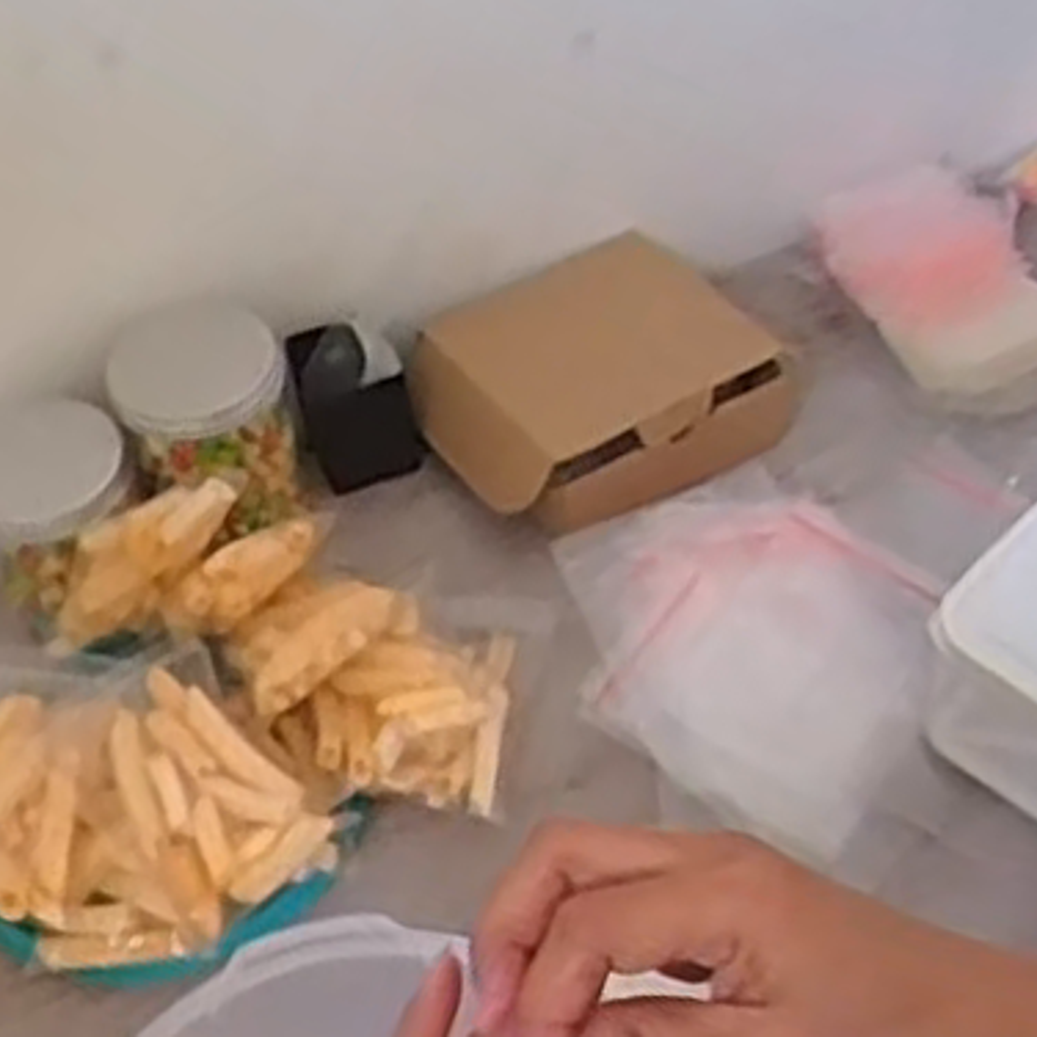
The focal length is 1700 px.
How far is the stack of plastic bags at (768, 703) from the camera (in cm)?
90.5
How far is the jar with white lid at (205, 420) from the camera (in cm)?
91.9
